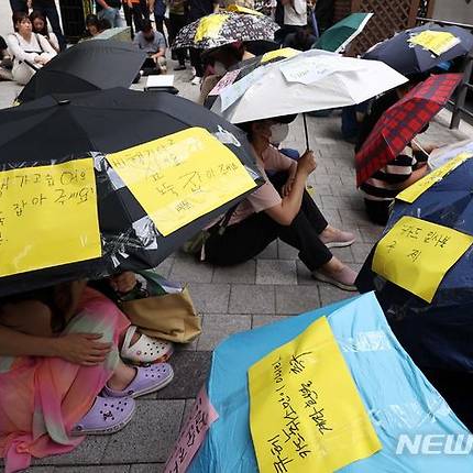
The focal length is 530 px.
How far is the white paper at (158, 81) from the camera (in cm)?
467.2
